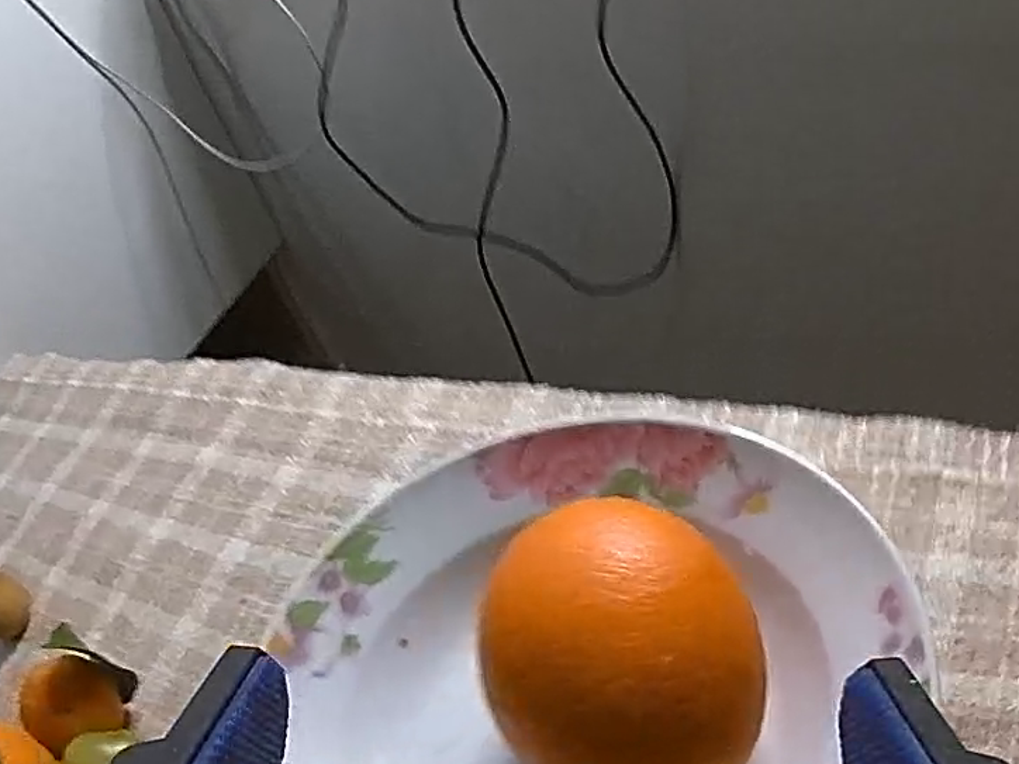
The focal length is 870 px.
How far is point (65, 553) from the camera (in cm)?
33.9
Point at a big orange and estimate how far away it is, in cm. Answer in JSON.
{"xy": [624, 669], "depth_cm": 16.5}
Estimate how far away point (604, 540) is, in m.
0.181
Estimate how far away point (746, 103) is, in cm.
49.5
